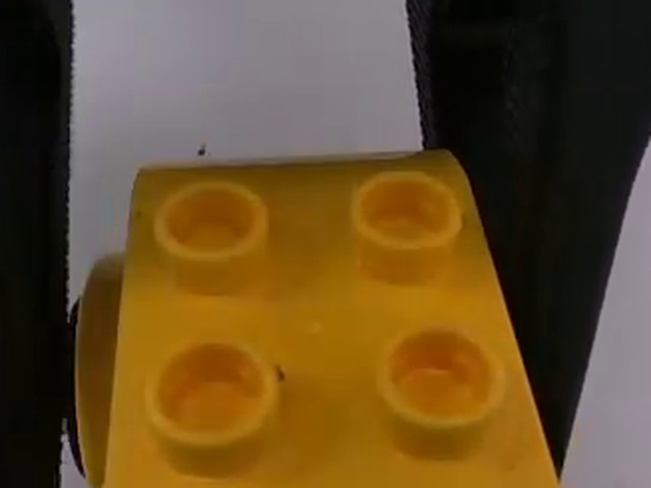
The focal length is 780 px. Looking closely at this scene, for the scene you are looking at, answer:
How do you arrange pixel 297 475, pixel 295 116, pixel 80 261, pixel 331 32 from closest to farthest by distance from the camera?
pixel 297 475
pixel 80 261
pixel 295 116
pixel 331 32

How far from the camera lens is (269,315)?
0.064 metres

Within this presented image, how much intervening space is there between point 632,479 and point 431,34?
71 mm

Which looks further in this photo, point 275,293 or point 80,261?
point 80,261

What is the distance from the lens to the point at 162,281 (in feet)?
0.221

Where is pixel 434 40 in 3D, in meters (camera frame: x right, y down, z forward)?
(0.014, -0.025, 0.099)

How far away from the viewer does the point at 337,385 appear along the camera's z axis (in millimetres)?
60

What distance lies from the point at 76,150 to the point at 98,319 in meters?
0.090

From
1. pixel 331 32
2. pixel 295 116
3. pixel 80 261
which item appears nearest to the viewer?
pixel 80 261

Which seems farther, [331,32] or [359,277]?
[331,32]

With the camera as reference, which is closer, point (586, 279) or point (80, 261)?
point (586, 279)

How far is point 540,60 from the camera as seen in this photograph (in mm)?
67

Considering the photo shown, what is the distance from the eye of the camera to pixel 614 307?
0.135 m

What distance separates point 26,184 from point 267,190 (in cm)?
2.2

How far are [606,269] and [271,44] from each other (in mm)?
132

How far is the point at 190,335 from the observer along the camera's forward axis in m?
0.063

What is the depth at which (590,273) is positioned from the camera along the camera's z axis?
7.0 cm

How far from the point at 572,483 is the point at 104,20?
150mm

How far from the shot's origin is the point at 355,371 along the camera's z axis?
6.1cm

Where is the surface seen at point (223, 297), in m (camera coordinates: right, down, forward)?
(-0.009, 0.005, 0.066)

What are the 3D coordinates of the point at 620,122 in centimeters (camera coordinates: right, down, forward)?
(2.5, -1.0, 6.6)

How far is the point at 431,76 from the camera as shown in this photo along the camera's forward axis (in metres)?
0.099

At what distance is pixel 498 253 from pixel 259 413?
30 mm
